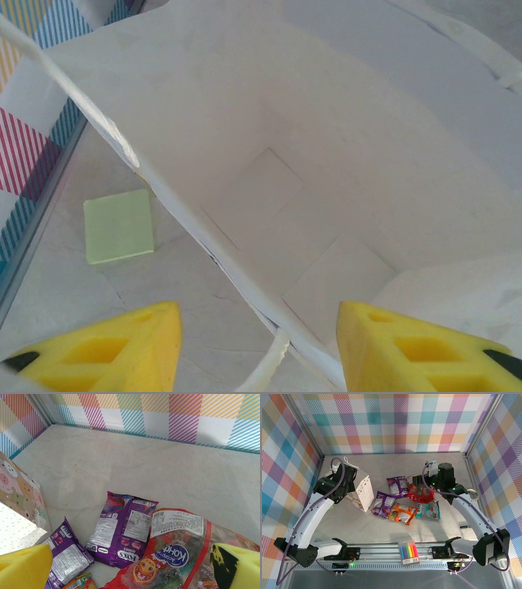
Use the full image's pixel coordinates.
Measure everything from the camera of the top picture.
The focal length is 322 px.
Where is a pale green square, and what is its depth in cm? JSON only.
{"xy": [119, 227], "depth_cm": 38.2}
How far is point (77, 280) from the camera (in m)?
0.374
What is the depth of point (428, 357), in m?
0.070
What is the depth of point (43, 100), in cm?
42.4
